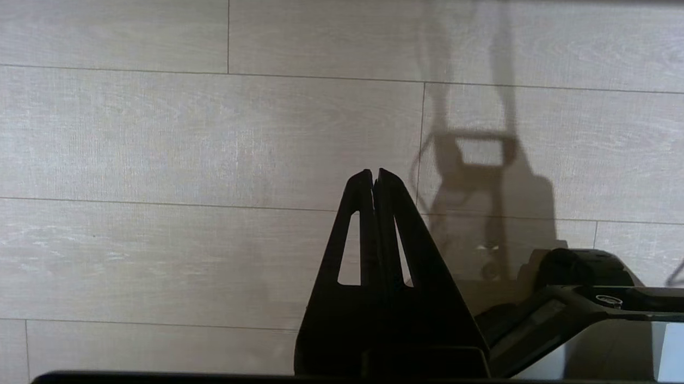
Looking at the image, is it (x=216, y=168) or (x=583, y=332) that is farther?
(x=216, y=168)

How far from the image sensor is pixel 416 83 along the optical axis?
0.52 meters

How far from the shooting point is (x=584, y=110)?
1.709 ft

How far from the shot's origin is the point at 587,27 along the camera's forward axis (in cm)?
50.7

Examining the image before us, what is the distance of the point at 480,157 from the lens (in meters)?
0.53

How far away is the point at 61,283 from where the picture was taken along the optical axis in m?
0.57

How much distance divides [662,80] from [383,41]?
0.41 m

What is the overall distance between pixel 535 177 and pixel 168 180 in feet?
1.83

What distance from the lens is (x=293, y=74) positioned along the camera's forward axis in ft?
1.71

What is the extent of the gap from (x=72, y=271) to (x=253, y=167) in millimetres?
344

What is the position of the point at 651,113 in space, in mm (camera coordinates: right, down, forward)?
(459, -117, 520)

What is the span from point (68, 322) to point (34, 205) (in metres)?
0.20

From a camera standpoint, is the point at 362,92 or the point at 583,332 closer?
the point at 583,332

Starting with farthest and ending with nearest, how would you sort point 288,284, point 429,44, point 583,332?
point 288,284 > point 429,44 > point 583,332

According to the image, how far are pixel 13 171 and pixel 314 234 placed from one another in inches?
18.74

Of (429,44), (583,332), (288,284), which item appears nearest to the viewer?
(583,332)

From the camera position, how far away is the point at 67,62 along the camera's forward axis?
522mm

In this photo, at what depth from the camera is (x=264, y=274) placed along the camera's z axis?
0.56 metres

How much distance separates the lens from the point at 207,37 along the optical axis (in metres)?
0.52

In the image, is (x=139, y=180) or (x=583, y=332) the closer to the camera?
(x=583, y=332)

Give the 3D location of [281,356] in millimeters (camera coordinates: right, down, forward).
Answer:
(-98, 269, 575)

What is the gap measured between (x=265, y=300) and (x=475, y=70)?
47.4 centimetres

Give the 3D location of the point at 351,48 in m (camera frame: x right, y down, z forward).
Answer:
(0.014, -0.210, 0.514)
